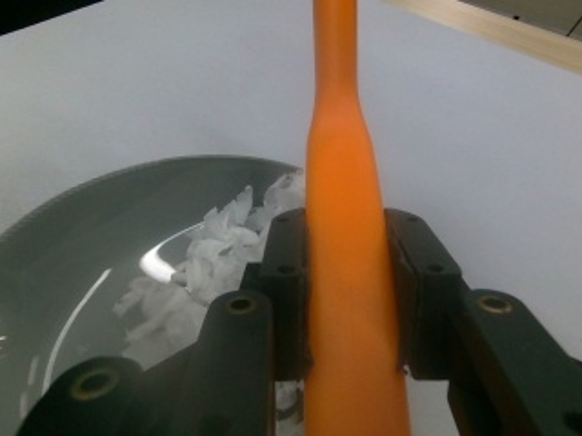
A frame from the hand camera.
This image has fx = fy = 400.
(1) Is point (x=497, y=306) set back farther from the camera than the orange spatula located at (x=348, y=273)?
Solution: No
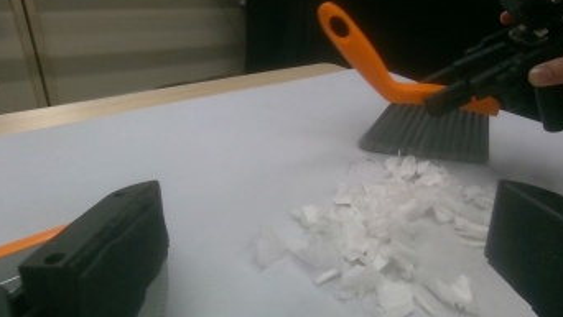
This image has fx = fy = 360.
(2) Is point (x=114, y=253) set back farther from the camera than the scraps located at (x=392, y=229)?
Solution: No
